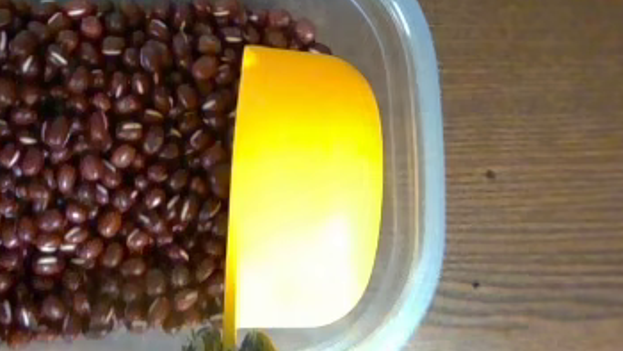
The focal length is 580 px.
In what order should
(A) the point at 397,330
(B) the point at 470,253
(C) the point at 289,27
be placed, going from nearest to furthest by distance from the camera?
1. (A) the point at 397,330
2. (C) the point at 289,27
3. (B) the point at 470,253

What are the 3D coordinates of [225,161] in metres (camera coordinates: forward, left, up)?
(0.161, 0.024, 0.004)

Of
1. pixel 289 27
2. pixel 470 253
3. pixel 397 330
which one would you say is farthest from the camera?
pixel 470 253

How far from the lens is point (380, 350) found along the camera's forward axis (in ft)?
0.476

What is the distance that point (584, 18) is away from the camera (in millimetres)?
245

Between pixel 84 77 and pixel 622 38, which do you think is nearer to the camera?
pixel 84 77

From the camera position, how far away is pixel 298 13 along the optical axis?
0.163 meters

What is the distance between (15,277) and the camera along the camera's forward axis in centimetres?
14.6

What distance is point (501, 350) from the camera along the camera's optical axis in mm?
242

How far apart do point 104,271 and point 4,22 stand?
71 mm

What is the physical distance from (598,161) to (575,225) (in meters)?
0.028

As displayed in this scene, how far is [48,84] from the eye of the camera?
146 mm

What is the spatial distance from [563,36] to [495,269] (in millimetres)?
97

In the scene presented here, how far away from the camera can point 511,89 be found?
0.776 feet

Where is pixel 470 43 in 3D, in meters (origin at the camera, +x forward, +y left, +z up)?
(0.230, -0.061, 0.051)

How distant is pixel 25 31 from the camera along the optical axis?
0.462ft

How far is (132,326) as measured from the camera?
0.157 meters

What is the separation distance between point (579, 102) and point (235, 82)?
0.503ft

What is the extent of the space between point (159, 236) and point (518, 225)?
14.9 cm

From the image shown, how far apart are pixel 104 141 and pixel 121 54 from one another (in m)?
0.025

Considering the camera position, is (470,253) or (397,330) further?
(470,253)

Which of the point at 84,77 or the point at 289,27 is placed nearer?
the point at 84,77

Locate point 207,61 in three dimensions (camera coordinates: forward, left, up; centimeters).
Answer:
(15.8, 2.9, 3.2)
